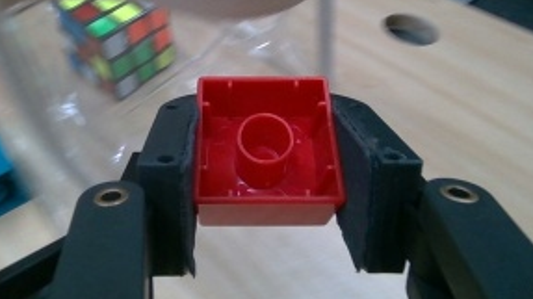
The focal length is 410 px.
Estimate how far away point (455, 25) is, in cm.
38.4
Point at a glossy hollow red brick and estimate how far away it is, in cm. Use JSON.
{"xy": [249, 199], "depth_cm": 8.7}
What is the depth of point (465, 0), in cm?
165.0
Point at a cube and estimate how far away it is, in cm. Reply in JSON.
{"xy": [114, 28], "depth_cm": 25.0}
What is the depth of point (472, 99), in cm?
31.0
